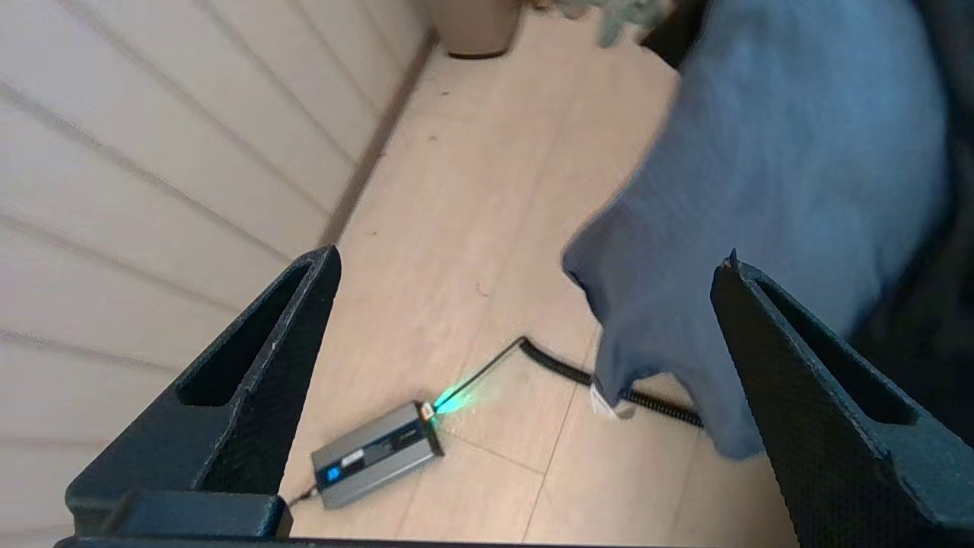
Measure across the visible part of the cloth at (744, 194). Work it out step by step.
Real size ≈ 15.9 cm
Edges: (656, 142), (893, 282)
Size in pixels = sqrt((893 - 656)^2 + (282 - 142)^2) = 275 px
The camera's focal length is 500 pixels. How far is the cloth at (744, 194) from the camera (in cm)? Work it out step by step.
Depth = focal length * real size / size in pixels = 500 * 15.9 / 275 = 28.9 cm
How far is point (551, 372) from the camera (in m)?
0.857
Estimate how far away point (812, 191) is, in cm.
26.7
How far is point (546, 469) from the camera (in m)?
0.802
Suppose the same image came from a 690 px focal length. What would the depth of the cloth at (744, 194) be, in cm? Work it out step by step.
Depth = focal length * real size / size in pixels = 690 * 15.9 / 275 = 39.9 cm
